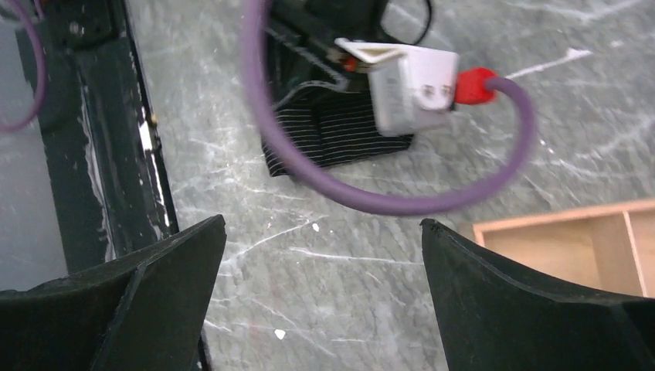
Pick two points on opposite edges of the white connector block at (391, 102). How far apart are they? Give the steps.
Actual size ~ 4.9 cm
Endpoints: (388, 136), (398, 44)
Size in the image = sqrt((398 - 388)**2 + (136 - 44)**2) = 93 px
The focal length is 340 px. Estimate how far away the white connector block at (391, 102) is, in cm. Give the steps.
Depth = focal length * actual size / size in the image = 340 * 4.9 / 93 = 17.9 cm
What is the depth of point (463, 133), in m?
0.320
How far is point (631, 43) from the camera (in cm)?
31.2
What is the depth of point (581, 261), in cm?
29.4
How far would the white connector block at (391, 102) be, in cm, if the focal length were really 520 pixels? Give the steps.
Depth = focal length * actual size / size in the image = 520 * 4.9 / 93 = 27.4 cm
